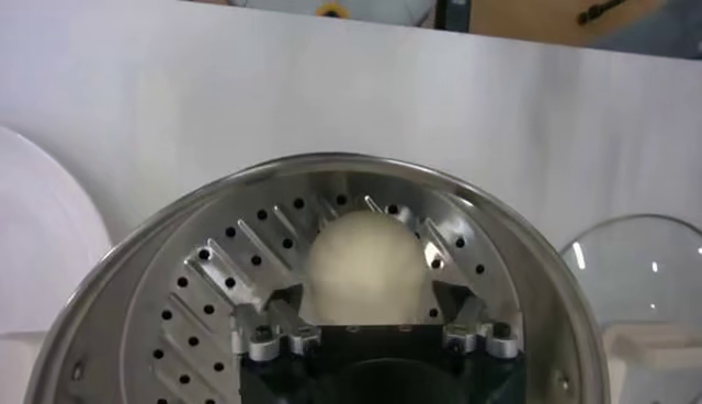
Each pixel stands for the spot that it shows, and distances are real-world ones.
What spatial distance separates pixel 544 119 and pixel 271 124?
0.298 meters

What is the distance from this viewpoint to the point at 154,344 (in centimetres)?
23.9

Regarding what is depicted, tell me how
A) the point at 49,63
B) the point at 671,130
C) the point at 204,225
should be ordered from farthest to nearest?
the point at 671,130 > the point at 49,63 > the point at 204,225

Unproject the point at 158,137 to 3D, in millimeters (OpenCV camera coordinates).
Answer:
(-193, -70, 354)

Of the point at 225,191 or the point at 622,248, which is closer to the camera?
the point at 225,191

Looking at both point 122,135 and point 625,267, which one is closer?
point 122,135

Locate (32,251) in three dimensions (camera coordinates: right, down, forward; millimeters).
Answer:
(-314, 42, 349)

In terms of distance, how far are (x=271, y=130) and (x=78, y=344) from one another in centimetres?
24.4

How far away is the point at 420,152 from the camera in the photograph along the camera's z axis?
1.264 feet

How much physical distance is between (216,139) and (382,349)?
0.944 ft

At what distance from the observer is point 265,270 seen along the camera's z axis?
0.240 meters

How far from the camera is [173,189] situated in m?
0.362

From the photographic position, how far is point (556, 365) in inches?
9.07

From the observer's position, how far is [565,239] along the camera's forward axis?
0.418 metres

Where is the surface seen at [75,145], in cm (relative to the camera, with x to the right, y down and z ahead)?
(-27.0, -6.1, 34.5)

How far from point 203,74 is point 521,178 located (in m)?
0.352

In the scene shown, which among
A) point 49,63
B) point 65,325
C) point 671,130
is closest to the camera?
point 65,325

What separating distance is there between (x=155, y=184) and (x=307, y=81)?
185 mm

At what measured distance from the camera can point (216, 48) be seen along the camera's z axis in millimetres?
351

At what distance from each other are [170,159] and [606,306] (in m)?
0.519

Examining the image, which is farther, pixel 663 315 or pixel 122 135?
pixel 663 315

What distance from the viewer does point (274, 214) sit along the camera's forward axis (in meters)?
0.236

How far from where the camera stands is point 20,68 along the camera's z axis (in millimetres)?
332
